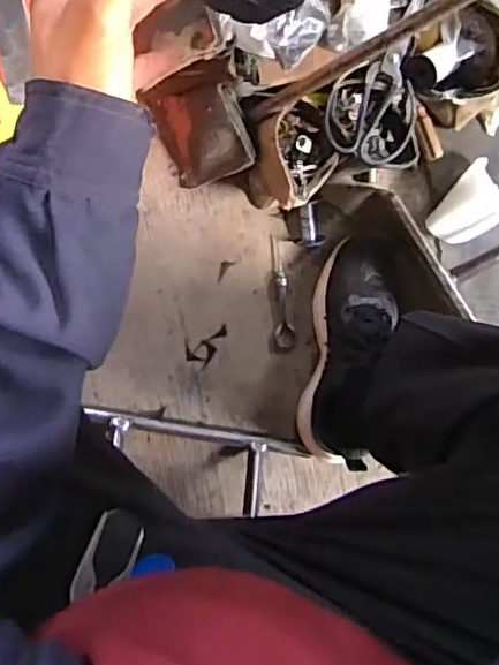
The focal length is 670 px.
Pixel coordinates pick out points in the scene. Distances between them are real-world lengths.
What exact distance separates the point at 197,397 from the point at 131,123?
1.647ft

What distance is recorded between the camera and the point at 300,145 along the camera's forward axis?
2.352 feet

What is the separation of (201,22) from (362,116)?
198 millimetres

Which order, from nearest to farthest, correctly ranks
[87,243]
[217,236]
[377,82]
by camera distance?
[87,243] < [377,82] < [217,236]

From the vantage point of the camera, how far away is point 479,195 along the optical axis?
757 millimetres

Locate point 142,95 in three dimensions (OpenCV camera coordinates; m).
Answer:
(-0.117, -0.259, 0.715)

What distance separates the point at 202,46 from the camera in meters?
0.627

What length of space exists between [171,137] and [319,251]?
0.218 m

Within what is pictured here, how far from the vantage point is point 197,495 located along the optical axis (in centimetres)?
80.7

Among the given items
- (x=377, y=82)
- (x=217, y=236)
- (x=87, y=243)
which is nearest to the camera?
(x=87, y=243)

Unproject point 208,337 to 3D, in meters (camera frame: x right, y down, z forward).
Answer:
(-0.048, 0.004, 0.790)

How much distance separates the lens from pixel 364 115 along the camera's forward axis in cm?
70.3

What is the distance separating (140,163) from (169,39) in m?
0.357

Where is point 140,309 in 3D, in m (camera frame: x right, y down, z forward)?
(-0.125, -0.027, 0.772)

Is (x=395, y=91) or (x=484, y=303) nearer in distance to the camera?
(x=395, y=91)

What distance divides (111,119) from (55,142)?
0.096ft

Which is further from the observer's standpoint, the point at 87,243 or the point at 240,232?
the point at 240,232

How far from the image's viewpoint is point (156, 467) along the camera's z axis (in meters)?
0.795

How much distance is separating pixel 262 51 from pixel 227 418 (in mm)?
410

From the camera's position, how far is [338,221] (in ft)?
2.595

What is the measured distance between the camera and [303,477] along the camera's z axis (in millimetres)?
823

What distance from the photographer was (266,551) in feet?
1.504

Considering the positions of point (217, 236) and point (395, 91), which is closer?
point (395, 91)
